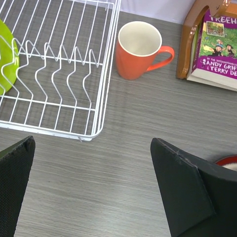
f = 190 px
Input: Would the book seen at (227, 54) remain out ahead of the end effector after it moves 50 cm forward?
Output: no
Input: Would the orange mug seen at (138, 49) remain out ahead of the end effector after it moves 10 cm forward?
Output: yes
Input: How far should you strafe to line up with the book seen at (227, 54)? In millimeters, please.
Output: 264 mm to the right
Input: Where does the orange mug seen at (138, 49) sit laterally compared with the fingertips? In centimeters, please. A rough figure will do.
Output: 9 cm to the right
